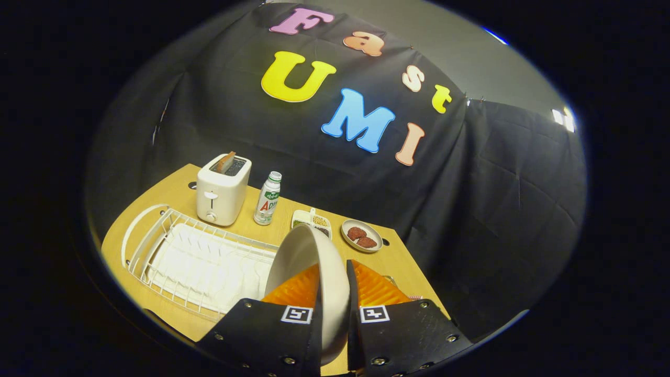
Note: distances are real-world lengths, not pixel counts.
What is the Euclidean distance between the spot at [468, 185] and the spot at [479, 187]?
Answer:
approximately 9.2 centimeters
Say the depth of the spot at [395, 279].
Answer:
approximately 47.9 centimeters
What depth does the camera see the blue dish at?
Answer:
I can't spot any blue dish.
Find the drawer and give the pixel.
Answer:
I'd need a view that shows the drawer, and this one doesn't.
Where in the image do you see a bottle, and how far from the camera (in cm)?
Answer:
[267, 199], 44.2 centimeters
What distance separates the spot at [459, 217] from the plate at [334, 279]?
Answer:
approximately 111.5 centimeters
